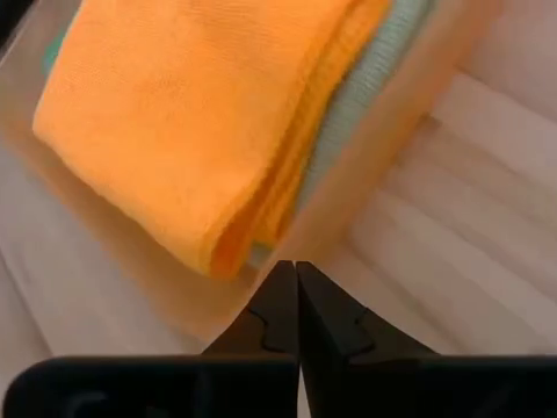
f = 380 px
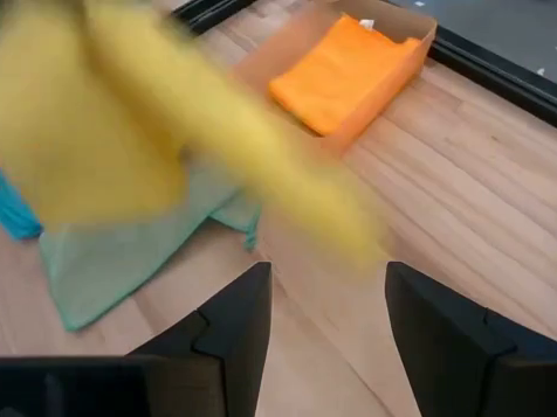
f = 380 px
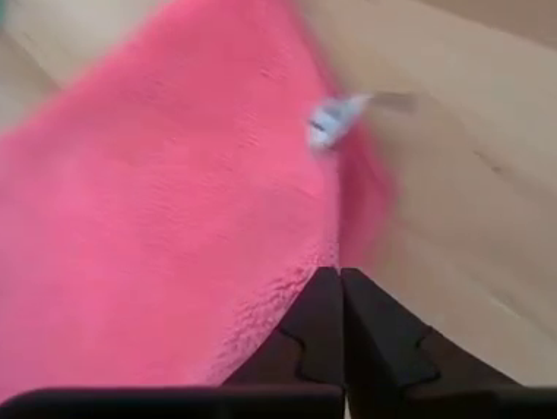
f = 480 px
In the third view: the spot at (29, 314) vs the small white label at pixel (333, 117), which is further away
spot at (29, 314)

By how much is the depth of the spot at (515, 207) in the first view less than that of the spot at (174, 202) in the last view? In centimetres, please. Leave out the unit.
5.2

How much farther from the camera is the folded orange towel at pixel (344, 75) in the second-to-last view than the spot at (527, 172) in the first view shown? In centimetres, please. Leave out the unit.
38.5

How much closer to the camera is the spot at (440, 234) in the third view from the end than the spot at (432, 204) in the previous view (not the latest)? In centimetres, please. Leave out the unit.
27.8

